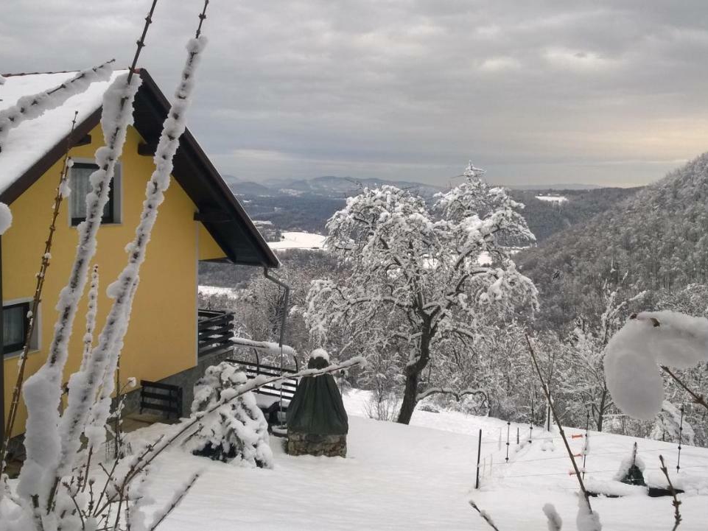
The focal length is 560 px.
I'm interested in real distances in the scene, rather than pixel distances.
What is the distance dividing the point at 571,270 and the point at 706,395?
1458 centimetres

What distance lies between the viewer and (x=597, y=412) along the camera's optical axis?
22.0 metres

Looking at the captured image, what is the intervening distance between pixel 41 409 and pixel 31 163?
5643 mm

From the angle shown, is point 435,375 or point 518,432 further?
point 435,375

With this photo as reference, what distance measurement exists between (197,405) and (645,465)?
7043mm

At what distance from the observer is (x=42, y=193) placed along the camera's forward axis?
255 inches

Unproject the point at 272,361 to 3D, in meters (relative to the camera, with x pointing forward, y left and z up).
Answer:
(29.68, 4.31, -5.09)

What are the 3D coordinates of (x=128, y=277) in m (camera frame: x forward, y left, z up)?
(0.97, 0.39, -0.02)

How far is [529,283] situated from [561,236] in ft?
81.6

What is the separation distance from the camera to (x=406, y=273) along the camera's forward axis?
547 inches

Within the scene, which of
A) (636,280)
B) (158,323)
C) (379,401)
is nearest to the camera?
(158,323)

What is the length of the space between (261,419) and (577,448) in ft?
21.4

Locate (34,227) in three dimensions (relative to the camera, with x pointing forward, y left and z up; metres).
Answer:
(6.48, 3.75, 0.44)

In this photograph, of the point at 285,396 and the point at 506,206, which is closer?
the point at 285,396

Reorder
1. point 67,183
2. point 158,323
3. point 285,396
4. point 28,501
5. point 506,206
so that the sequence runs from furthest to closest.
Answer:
point 506,206, point 285,396, point 158,323, point 67,183, point 28,501

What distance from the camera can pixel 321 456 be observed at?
9.27 metres

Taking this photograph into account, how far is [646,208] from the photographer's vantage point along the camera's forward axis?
37705mm

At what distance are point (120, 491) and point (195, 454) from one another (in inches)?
279

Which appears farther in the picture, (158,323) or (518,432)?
(518,432)

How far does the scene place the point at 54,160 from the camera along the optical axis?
6.00 metres

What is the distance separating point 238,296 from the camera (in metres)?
35.2

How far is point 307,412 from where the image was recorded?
9.28 metres

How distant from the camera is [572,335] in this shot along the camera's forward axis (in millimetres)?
22688
